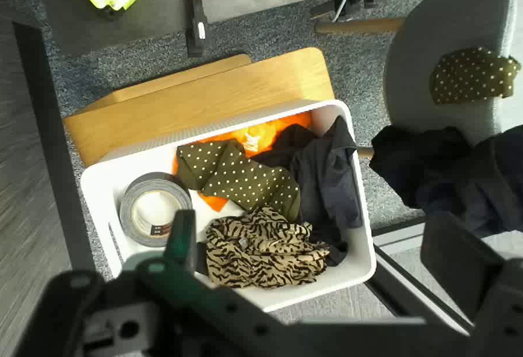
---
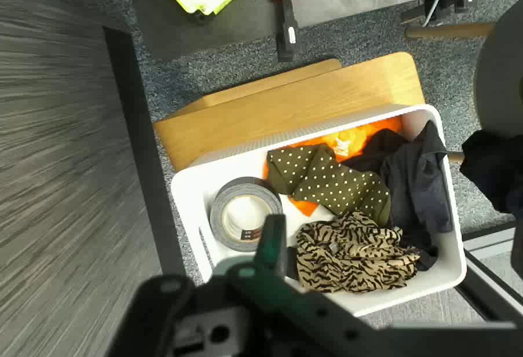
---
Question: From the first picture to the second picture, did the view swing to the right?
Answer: No

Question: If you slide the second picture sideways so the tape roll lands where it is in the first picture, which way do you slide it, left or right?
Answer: Left

